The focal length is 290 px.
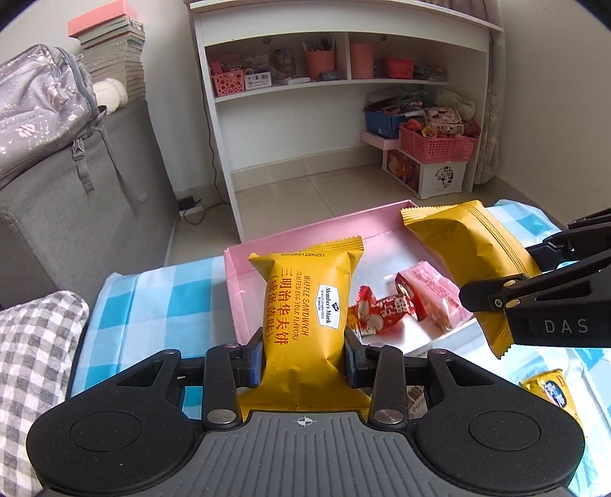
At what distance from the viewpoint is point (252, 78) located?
2.723 ft

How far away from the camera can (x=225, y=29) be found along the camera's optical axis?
0.505 metres

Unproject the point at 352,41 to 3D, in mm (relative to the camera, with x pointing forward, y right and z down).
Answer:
(868, 183, -886)

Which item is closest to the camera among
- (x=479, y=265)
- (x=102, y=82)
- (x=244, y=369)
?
(x=244, y=369)

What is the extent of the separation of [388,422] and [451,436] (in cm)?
1.5

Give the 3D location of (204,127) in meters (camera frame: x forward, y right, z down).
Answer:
(0.963, -0.396, -0.532)

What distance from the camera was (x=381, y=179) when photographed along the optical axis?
1.206m

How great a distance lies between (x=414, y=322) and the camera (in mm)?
273

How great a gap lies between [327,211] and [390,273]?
0.744 meters

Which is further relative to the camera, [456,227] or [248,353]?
[456,227]

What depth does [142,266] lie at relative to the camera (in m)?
0.624

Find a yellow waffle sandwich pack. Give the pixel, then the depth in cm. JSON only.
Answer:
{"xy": [306, 306], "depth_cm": 12.8}

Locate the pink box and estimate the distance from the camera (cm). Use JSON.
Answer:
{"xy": [234, 291], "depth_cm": 29.6}

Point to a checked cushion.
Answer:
(31, 344)

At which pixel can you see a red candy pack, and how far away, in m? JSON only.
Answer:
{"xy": [382, 310], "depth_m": 0.258}

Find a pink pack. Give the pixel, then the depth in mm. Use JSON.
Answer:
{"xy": [439, 294], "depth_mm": 263}

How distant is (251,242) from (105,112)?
0.502m

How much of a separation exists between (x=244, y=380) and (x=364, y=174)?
1.271 m

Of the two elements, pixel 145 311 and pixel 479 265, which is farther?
pixel 145 311

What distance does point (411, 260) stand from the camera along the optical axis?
0.344m

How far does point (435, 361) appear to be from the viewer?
0.083 meters

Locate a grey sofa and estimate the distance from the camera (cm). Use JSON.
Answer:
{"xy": [76, 214], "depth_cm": 36.6}

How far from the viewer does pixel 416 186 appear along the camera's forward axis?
1067 millimetres
